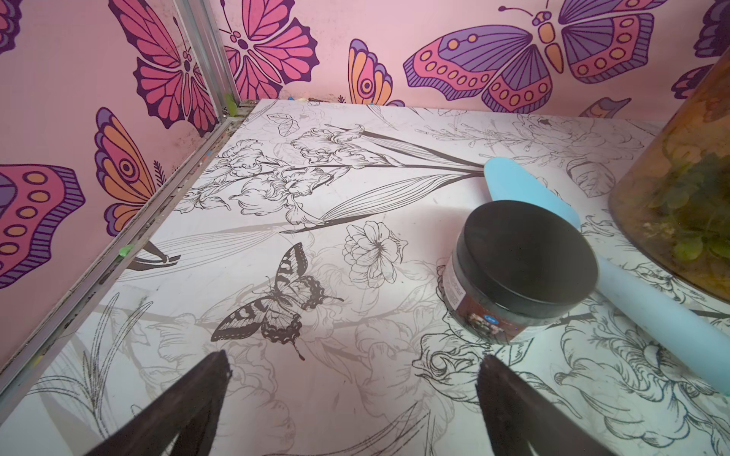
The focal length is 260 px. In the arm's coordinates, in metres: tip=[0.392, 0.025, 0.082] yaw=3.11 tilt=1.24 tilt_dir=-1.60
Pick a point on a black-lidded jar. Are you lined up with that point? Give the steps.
Black-lidded jar: at (521, 268)
Where the gripper would land if lowered vertically: (354, 411)
Error right in the image ≈ 0.089 m
Error up in the image ≈ 0.048 m
Image right, in the arm's axes = (cos(yaw), sin(yaw)) = (cos(3.11), sin(3.11)) = (-1.000, 0.032)
Image up, in the arm's axes = (-sin(yaw), cos(yaw)) = (-0.032, -1.000)
Move = error right · image right + error up · image up = 0.089 · (-1.000, 0.032) + 0.048 · (-0.032, -1.000) = (-0.091, -0.045) m
Target = tip + move = (0.392, 0.025) + (-0.091, -0.045) = (0.301, -0.020) m
Length of the move = √((-0.091)² + (-0.045)²) = 0.102 m
Lined up (within 0.02 m)? 0.102 ≥ 0.02, so no
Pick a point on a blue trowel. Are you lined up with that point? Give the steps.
Blue trowel: at (632, 291)
Where the gripper would land if lowered vertically: (354, 411)
Error right in the image ≈ 0.182 m
Error up in the image ≈ 0.056 m
Image right, in the arm's axes = (cos(yaw), sin(yaw)) = (cos(3.11), sin(3.11)) = (-1.000, 0.032)
Image up, in the arm's axes = (-sin(yaw), cos(yaw)) = (-0.032, -1.000)
Move = error right · image right + error up · image up = 0.182 · (-1.000, 0.032) + 0.056 · (-0.032, -1.000) = (-0.184, -0.050) m
Target = tip + move = (0.392, 0.025) + (-0.184, -0.050) = (0.208, -0.025) m
Length of the move = √((-0.184)² + (-0.050)²) = 0.191 m
Lined up (within 0.02 m)? 0.191 ≥ 0.02, so no
